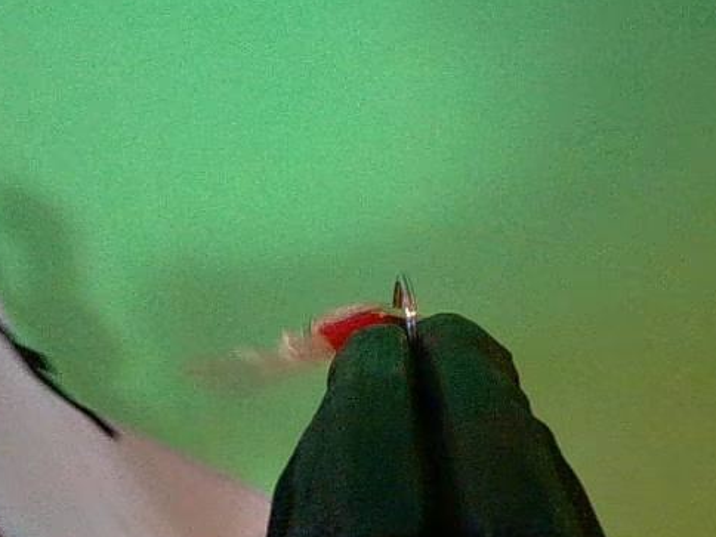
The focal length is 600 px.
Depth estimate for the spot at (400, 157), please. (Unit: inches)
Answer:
Roughly 7.8 inches.
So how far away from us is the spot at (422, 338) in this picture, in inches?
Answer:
Roughly 3.5 inches.
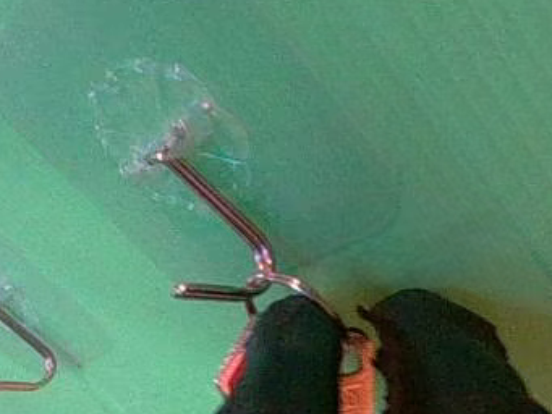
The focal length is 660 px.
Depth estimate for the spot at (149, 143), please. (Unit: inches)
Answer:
Roughly 3.8 inches.
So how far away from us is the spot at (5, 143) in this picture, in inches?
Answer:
Roughly 4.5 inches.
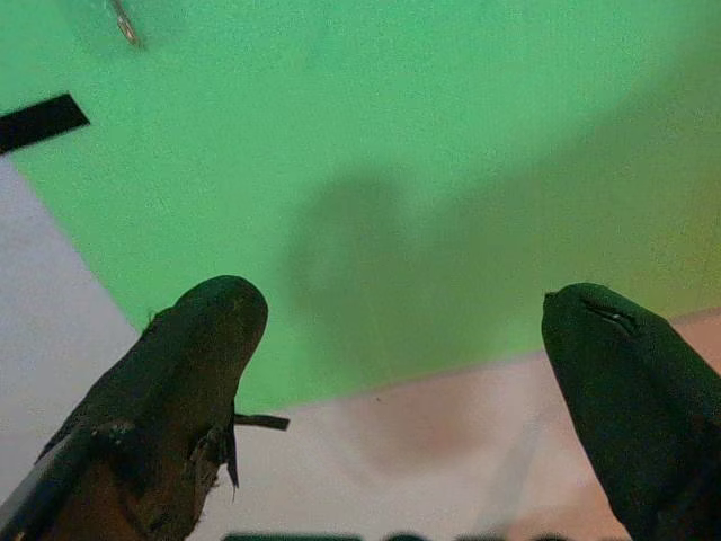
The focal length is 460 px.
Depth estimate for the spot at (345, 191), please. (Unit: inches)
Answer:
Roughly 10.2 inches.
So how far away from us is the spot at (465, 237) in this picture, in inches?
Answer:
Roughly 11.2 inches.
